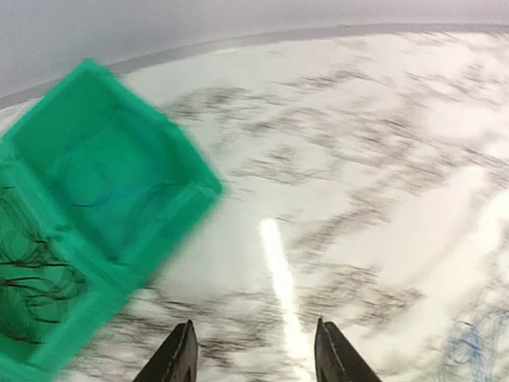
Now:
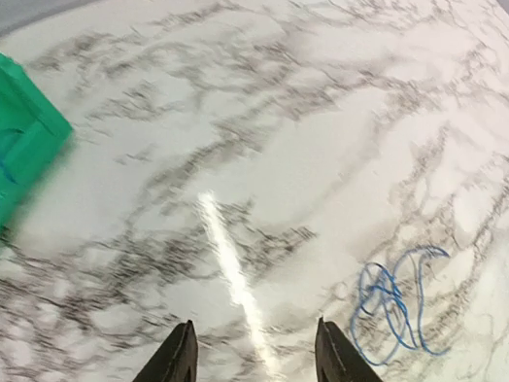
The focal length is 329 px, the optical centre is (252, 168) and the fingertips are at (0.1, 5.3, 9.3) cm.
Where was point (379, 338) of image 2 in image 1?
[456, 381]
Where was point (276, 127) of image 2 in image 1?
[398, 200]
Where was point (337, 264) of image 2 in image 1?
[436, 321]
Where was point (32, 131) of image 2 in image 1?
[187, 189]
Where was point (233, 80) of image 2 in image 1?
[364, 152]
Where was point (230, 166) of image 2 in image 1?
[361, 233]
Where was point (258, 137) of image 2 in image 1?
[384, 208]
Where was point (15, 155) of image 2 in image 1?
[166, 206]
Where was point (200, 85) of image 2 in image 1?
[336, 154]
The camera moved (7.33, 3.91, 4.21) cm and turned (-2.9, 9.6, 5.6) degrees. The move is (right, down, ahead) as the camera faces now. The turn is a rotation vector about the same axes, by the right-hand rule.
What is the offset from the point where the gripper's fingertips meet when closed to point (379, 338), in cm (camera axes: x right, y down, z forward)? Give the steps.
Same point in image 1: (456, 381)
Lens distortion: too large to triangulate
Estimated depth ≈ 22.1 cm
Right of the camera ≈ 9.9 cm
Down from the camera ≈ 13.3 cm
Offset = (right, down, depth) - fingertips = (9.9, 13.3, 22.1) - (0.1, 5.3, 9.3) = (9.8, 8.0, 12.8) cm
Between the fingers? no
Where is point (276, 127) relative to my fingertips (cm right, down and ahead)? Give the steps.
Same point in image 1: (398, 200)
Lens distortion: too large to triangulate
Estimated depth ≈ 28.0 cm
Right of the camera = (x - centre x) × depth / focal length = (276 - 252) × 28.0 / 329 = 2.0 cm
Down from the camera = (y - centre y) × depth / focal length = (127 - 168) × 28.0 / 329 = -3.5 cm
Offset = (right, down, depth) - fingertips = (2.0, -3.5, 28.0) - (0.1, 5.3, 9.3) = (1.9, -8.8, 18.7) cm
Between the fingers? no
